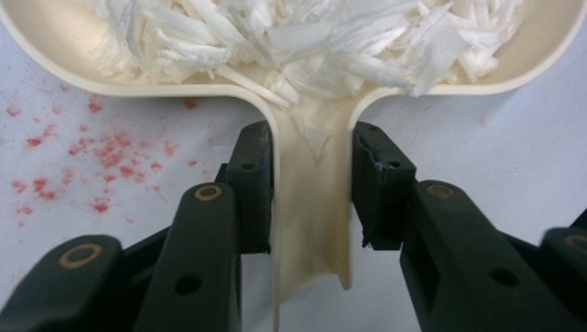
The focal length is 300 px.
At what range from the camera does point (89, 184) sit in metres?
0.108

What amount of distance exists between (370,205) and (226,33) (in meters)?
0.059

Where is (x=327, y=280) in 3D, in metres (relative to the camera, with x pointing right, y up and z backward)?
(0.014, -0.047, -0.124)

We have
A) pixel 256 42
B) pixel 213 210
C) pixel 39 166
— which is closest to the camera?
pixel 213 210

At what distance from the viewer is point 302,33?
83 mm

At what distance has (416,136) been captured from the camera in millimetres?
117

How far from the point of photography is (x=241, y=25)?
0.080m

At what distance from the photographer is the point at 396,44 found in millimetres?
87

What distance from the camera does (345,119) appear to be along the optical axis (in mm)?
92

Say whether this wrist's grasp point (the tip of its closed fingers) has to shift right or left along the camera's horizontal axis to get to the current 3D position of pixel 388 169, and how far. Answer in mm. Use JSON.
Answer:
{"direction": "right", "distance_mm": 17}

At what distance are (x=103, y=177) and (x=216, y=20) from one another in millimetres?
71

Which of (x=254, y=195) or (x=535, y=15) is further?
(x=535, y=15)

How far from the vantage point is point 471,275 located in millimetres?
44

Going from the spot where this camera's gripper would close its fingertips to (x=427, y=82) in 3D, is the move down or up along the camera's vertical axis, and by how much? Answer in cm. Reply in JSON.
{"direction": "up", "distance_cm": 1.9}

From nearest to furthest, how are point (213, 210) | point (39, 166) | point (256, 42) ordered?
point (213, 210)
point (256, 42)
point (39, 166)

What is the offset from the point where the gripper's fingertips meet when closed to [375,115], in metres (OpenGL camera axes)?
(0.026, 0.015, -0.006)

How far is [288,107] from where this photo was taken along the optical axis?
0.305 feet

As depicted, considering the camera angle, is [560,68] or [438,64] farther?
[560,68]

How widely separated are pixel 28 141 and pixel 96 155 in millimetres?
22

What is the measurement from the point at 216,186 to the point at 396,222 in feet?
0.140

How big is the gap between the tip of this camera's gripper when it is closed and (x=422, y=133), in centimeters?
4.8

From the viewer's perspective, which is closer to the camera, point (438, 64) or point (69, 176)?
point (438, 64)

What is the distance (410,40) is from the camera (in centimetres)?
8.6

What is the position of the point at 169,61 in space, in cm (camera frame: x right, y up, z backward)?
(-3.5, 2.9, -8.3)

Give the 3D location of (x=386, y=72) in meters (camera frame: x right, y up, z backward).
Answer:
(0.026, 0.026, -0.084)

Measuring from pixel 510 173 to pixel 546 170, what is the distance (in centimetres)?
1.7

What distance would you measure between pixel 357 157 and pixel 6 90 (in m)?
0.117
